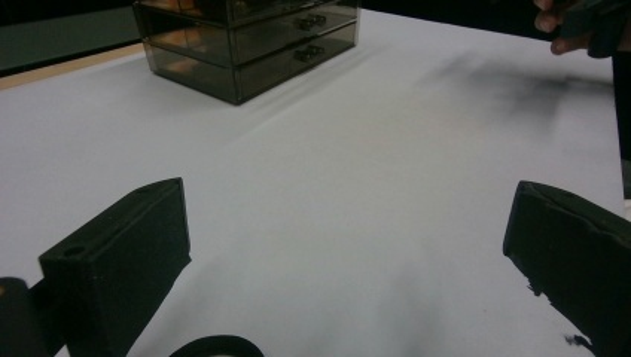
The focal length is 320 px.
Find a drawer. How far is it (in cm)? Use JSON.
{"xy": [223, 46], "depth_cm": 27.0}
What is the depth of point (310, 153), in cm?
24.5
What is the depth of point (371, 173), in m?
0.229
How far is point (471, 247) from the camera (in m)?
0.180
